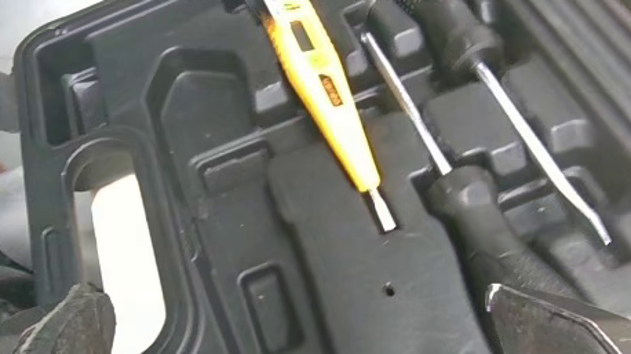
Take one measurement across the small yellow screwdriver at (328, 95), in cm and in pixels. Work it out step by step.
Actual size ~ 1.5 cm
Edge pixels: (306, 106), (348, 86)
Size in pixels = sqrt((348 - 306)**2 + (106 - 86)**2) = 47 px
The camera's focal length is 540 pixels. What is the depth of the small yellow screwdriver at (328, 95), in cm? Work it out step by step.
Depth = focal length * actual size / size in pixels = 540 * 1.5 / 47 = 17.2 cm
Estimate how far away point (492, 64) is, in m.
0.184
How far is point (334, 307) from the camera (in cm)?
15.7
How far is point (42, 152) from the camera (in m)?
0.197
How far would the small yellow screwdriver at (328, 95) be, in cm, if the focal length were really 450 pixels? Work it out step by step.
Depth = focal length * actual size / size in pixels = 450 * 1.5 / 47 = 14.4 cm
